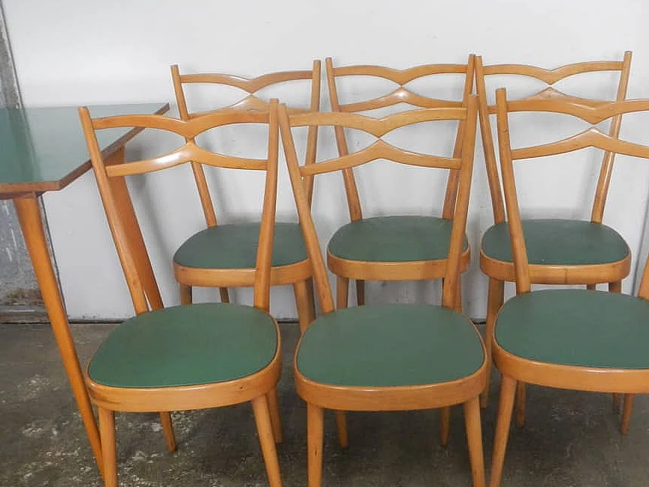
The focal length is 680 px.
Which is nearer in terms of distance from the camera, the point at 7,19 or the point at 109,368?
the point at 109,368

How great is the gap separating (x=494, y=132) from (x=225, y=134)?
2.99 feet

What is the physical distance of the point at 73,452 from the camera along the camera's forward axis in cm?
197

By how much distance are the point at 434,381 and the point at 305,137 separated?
4.12 feet

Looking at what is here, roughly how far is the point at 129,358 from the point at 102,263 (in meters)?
1.24

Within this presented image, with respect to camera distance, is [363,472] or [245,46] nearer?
[363,472]

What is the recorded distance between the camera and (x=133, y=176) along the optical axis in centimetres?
254

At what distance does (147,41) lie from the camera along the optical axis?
2.34m

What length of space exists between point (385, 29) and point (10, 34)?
125 cm

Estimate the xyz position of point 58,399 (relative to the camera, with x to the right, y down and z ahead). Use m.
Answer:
(-0.85, 0.50, 2.24)

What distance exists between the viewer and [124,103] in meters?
2.42

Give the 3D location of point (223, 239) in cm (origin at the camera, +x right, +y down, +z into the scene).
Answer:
(-30, -1, 206)

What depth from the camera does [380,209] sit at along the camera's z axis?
2.44 meters

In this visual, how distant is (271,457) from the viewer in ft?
4.82

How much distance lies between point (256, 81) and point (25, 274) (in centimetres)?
124

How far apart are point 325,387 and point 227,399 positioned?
21 cm

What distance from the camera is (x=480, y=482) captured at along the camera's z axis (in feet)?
4.70

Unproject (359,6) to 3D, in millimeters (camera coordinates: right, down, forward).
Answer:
(114, -752, 2214)

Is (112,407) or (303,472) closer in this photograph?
(112,407)

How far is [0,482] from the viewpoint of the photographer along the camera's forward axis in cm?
186

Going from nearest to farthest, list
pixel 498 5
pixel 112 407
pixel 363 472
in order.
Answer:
1. pixel 112 407
2. pixel 363 472
3. pixel 498 5

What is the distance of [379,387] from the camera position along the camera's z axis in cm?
132

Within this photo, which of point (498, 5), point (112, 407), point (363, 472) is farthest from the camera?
point (498, 5)
